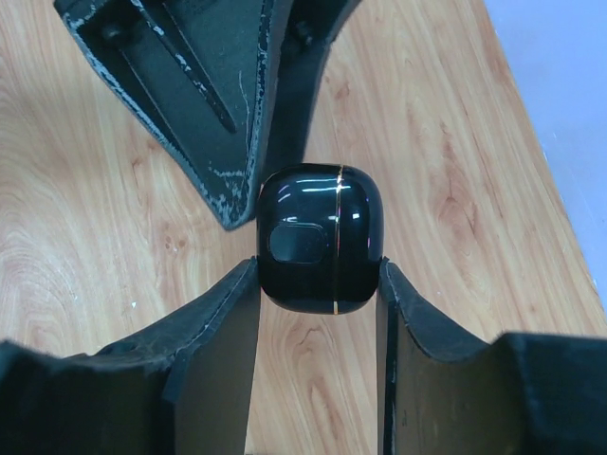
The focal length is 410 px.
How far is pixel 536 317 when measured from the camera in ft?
1.346

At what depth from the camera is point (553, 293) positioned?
42.5 cm

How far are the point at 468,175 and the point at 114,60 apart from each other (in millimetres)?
385

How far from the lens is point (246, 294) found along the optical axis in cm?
12.6

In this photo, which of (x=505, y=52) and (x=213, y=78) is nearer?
(x=213, y=78)

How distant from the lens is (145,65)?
0.459 ft

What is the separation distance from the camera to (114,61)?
136 mm

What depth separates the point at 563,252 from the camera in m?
0.443

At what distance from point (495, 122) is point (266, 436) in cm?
41.2

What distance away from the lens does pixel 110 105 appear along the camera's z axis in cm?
35.4

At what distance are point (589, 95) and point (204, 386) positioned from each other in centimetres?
49.3

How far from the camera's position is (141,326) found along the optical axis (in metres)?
0.316

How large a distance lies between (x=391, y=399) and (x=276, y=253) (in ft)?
0.194

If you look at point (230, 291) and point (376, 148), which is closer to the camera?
point (230, 291)

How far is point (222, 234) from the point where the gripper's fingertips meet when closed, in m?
0.213

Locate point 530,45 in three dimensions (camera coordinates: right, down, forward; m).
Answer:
(0.272, -0.218, 0.466)

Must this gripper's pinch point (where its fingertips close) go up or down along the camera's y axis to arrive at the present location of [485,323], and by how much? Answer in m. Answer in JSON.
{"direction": "down", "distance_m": 0.078}

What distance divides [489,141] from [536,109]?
0.272ft

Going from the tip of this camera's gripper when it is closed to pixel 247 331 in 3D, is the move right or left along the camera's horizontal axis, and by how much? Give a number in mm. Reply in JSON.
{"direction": "left", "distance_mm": 21}

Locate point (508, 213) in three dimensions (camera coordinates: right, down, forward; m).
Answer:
(0.228, -0.015, 0.436)

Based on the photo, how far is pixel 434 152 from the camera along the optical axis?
431mm

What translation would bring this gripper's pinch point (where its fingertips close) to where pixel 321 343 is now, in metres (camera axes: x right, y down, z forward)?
(0.012, 0.082, 0.197)

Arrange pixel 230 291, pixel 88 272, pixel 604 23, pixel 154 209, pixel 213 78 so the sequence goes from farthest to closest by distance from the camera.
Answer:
1. pixel 604 23
2. pixel 154 209
3. pixel 88 272
4. pixel 213 78
5. pixel 230 291

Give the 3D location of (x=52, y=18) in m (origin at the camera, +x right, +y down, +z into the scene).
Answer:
(-0.215, -0.180, 0.360)

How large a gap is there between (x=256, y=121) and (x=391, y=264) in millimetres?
66

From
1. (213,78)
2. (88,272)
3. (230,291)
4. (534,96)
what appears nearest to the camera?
(230,291)

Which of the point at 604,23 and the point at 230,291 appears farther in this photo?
the point at 604,23
